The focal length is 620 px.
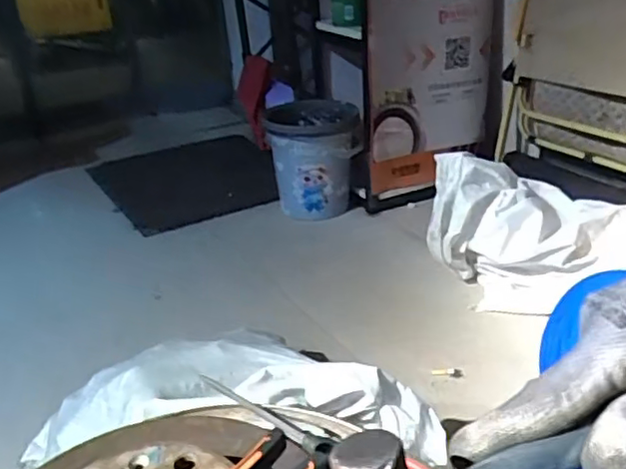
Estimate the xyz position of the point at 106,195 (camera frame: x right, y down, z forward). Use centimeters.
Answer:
(-56.6, -10.8, 174.7)

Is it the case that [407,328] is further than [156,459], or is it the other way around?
[407,328]

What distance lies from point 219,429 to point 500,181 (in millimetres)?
864

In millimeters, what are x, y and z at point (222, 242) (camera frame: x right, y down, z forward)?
(-218, 20, 1517)

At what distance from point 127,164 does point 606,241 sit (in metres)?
1.326

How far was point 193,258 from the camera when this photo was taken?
1.450 m

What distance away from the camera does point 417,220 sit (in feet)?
5.597

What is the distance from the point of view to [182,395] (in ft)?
2.479

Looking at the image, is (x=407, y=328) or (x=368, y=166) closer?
(x=407, y=328)

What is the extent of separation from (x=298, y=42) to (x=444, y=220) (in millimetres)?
1168

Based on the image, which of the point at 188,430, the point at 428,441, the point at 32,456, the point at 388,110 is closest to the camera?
the point at 188,430

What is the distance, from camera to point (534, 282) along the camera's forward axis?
126.9 cm

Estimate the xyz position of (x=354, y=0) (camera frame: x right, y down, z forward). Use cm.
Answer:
(10.1, -56.0, 149.0)

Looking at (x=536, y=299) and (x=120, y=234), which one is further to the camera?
(x=120, y=234)

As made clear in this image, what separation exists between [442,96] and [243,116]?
1.041 meters

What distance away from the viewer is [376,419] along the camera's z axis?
0.768 metres

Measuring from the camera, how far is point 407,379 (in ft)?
3.620

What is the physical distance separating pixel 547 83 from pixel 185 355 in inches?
44.47

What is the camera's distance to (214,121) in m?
2.460

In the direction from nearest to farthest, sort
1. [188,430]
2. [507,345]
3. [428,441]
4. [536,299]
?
[188,430] < [428,441] < [507,345] < [536,299]

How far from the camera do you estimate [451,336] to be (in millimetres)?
1206

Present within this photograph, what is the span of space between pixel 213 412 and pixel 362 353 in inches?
24.59

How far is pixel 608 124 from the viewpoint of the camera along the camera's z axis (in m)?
1.428
